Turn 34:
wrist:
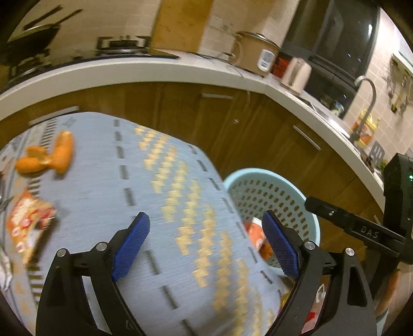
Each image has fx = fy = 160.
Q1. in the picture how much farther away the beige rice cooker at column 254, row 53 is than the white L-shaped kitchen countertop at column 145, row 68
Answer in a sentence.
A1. Depth difference is 347 millimeters.

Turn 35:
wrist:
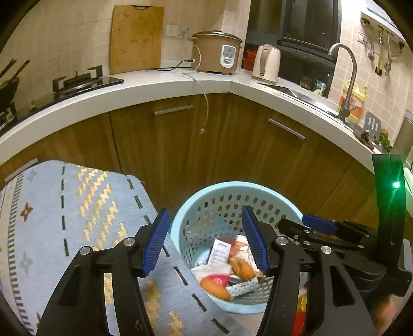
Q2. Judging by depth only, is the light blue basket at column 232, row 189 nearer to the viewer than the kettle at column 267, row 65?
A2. yes

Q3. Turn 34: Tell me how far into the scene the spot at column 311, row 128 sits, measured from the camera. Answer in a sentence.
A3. The spot at column 311, row 128 sits about 492 millimeters away.

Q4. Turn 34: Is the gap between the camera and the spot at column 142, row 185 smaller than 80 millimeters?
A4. no

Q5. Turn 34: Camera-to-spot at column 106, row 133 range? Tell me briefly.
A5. About 232 millimeters.

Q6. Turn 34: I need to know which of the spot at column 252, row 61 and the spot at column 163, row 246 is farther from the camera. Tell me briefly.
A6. the spot at column 252, row 61

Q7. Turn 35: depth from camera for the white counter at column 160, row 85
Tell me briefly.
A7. Close to 374 millimeters.

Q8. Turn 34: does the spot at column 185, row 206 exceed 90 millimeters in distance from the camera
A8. yes

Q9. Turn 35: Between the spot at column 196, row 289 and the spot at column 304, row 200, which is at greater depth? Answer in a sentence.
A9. My answer is the spot at column 304, row 200.

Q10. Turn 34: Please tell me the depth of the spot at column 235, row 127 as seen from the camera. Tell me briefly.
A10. Looks like 697 millimeters.

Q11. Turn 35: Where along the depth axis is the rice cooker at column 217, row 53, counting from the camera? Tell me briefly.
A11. Approximately 621 millimeters.

